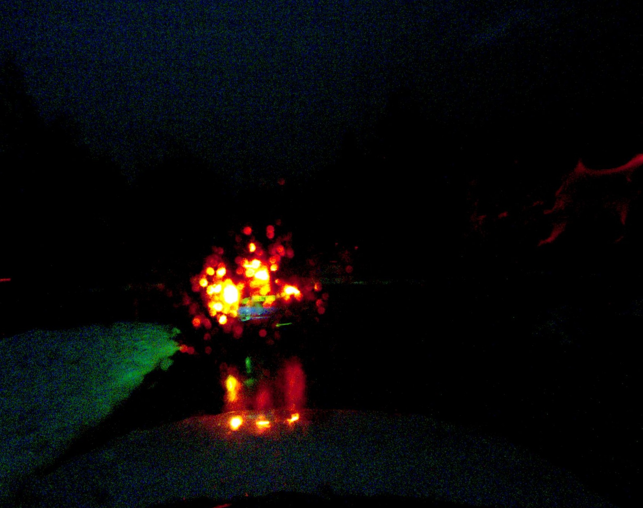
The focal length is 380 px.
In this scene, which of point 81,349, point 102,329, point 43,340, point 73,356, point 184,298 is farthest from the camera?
point 184,298

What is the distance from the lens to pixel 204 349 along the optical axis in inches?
272

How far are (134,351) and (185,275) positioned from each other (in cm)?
4097

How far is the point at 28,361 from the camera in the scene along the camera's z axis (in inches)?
198

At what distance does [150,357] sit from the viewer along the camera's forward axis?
5567 millimetres

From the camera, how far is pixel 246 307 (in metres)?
7.73

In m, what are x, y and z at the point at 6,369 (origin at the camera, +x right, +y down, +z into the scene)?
(-4.12, 1.49, 4.58)

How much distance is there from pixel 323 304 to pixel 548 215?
3493 cm

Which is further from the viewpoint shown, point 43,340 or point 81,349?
point 43,340

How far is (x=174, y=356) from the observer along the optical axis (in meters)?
6.13

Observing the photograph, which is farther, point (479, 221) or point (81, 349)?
point (479, 221)

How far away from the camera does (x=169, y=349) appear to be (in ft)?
20.6

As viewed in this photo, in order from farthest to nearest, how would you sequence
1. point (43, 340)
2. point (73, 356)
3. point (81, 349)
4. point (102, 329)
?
point (102, 329), point (43, 340), point (81, 349), point (73, 356)

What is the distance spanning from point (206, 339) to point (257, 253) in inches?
81.1

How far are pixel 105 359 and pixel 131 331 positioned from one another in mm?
2458

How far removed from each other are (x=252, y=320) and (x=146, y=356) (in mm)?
2448

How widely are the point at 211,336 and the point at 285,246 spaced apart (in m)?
2.49

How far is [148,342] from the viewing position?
21.6ft

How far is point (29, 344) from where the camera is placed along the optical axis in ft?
19.8

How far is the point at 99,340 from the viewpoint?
6.48m

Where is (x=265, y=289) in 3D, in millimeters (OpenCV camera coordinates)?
(-1222, 748, 7797)

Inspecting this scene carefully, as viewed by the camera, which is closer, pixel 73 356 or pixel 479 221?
pixel 73 356

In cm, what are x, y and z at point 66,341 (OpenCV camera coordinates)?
(-463, 156, 642)
